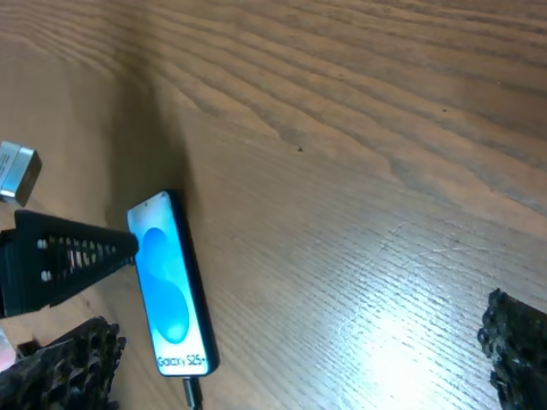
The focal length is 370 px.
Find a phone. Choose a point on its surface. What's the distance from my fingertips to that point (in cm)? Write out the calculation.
Where the fingertips would meet: pixel (284, 339), depth: about 9.5 cm
Phone: pixel (172, 294), depth: about 31.2 cm
Ahead = object depth - fingertip depth = 31.2 - 9.5 = 21.7 cm
Right of the fingertips: about -9.5 cm
Down from the fingertips: about 4.2 cm
Straight-line distance = sqrt(ahead^2 + right^2 + down^2) = sqrt(21.7^2 + (-9.5)^2 + 4.2^2) = 24.1 cm
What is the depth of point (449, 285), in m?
0.19
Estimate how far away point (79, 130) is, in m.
0.42
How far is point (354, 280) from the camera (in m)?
0.22
